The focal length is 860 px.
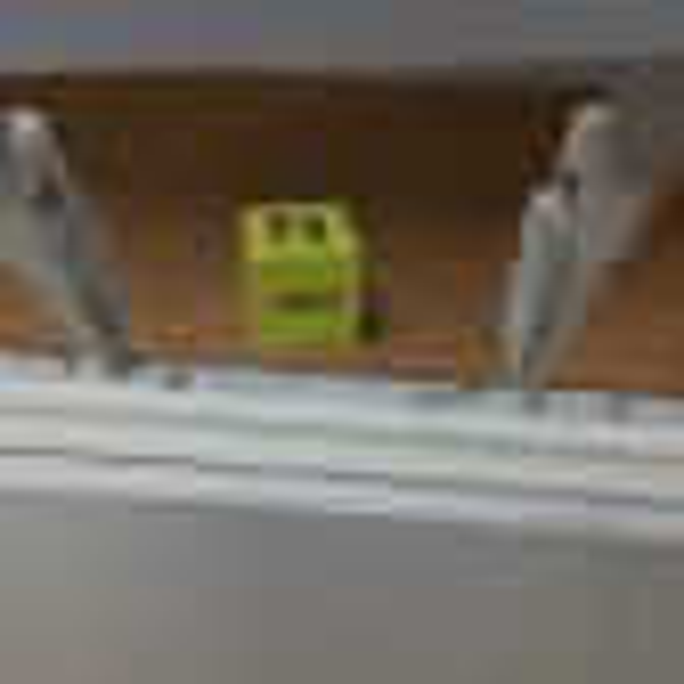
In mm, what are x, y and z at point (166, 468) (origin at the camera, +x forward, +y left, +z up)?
(246, 52, -36)

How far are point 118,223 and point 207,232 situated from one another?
36 mm

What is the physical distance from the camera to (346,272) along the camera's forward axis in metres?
0.26

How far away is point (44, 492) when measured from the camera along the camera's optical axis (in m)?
0.24

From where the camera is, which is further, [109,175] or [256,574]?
[109,175]

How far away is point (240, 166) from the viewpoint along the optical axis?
1.311 ft

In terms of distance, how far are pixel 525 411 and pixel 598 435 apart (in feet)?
0.07

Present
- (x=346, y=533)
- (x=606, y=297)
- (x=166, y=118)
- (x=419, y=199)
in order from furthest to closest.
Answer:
1. (x=166, y=118)
2. (x=419, y=199)
3. (x=606, y=297)
4. (x=346, y=533)

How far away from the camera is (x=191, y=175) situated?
15.34 inches

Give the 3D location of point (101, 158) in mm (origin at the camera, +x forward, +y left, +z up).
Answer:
(400, 115, 86)

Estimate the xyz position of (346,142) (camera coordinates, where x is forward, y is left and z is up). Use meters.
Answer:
(0.431, 0.002, 0.101)

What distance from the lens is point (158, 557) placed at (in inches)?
9.79

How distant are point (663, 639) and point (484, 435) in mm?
75

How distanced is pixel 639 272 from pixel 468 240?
0.07m

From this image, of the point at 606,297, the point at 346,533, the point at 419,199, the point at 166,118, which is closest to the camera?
the point at 346,533

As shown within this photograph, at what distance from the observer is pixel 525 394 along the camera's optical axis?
26.6 centimetres

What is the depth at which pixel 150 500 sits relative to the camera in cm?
24.0

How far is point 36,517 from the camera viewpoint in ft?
0.81

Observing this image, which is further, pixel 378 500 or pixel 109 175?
pixel 109 175

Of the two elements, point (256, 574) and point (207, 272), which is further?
point (207, 272)

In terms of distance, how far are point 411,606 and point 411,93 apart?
0.33 metres

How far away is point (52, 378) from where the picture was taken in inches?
10.65

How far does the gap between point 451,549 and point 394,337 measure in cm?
7.5
